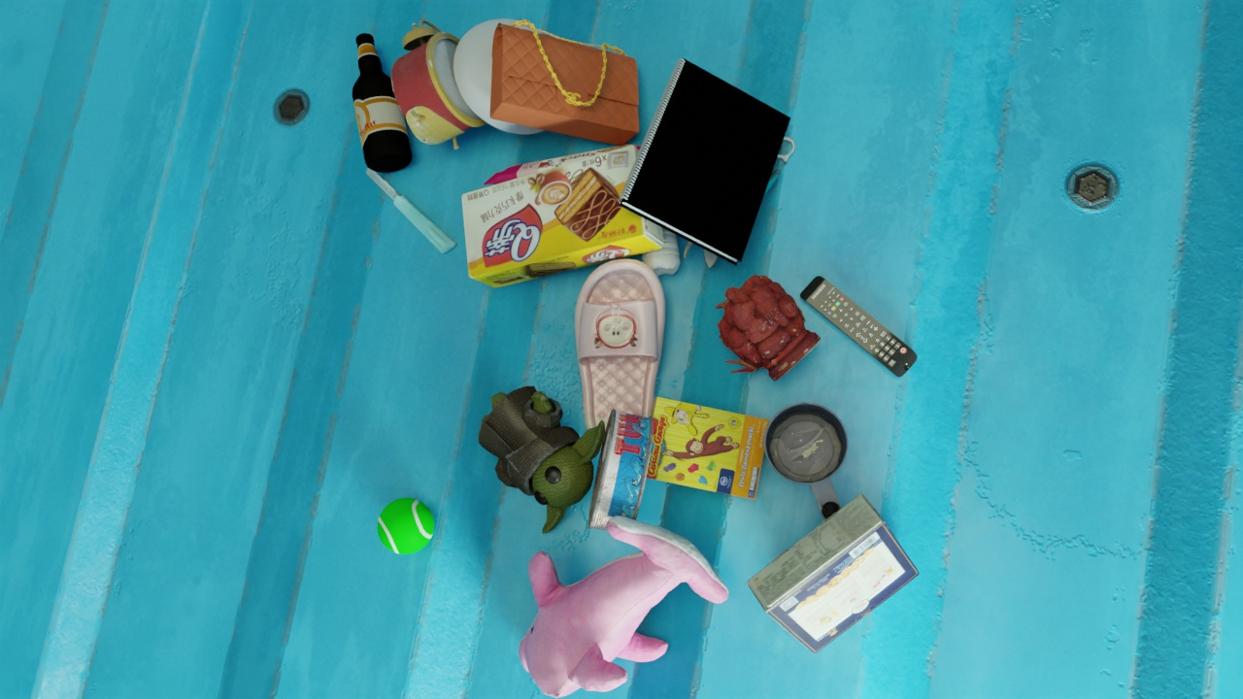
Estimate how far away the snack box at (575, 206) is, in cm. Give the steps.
Opposite edges: (468, 275), (662, 230)
Physical size parallel to the image plane ≈ 23.3 cm
Size in the image = √((662 - 468)² + (275 - 230)²) = 199 px
Focal length ≈ 890 px
Distance = focal length · physical size / size in the image = 890 · 23.3 / 199 = 104.2 cm
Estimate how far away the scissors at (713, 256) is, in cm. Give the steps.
Opposite edges: (779, 168), (706, 267)
Physical size parallel to the image plane ≈ 14.4 cm
Size in the image = √((779 - 706)² + (267 - 168)²) = 123 px
Distance = focal length · physical size / size in the image = 890 · 14.4 / 123 = 104.2 cm
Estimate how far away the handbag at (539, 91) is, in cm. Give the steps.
Opposite edges: (491, 70), (638, 104)
Physical size parallel to the image plane ≈ 17.8 cm
Size in the image = √((638 - 491)² + (104 - 70)²) = 151 px
Distance = focal length · physical size / size in the image = 890 · 17.8 / 151 = 104.9 cm
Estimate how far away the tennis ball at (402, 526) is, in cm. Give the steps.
Opposite edges: (377, 525), (435, 525)
Physical size parallel to the image plane ≈ 6.8 cm
Size in the image = 435 - 377 = 58 px
Distance = focal length · physical size / size in the image = 890 · 6.8 / 58 = 104.3 cm
